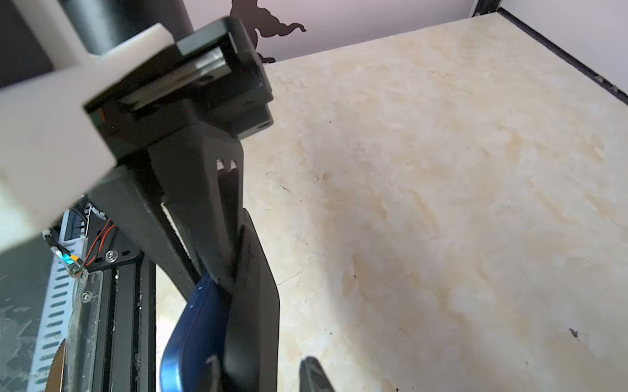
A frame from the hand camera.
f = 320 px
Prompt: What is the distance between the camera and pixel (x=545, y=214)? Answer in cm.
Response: 43.9 centimeters.

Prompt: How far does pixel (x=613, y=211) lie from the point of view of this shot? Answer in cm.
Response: 44.5 centimeters.

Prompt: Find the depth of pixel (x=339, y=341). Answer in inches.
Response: 13.3 inches.

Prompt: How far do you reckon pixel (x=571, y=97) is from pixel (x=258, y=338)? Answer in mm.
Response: 643 millimeters.

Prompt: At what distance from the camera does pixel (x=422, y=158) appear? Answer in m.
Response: 0.486 meters.

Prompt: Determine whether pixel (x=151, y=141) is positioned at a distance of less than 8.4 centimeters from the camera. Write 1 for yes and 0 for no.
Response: 0

